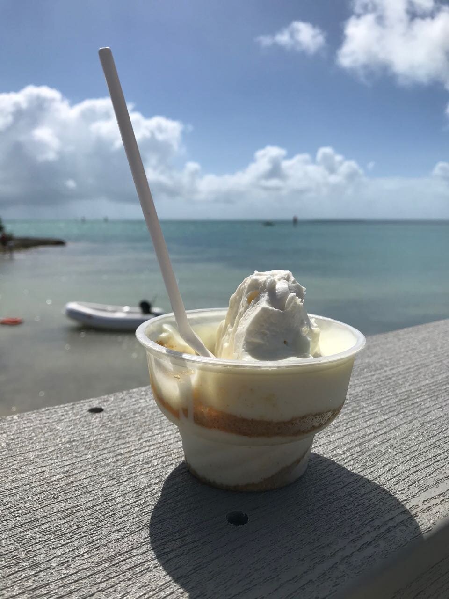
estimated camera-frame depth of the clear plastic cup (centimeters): 27.3
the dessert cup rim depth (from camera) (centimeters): 26.8
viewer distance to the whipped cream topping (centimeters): 30.0
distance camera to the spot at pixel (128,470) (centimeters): 31.3
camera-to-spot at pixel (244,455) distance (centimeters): 29.6
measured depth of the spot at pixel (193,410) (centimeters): 28.7
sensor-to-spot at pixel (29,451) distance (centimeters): 32.8
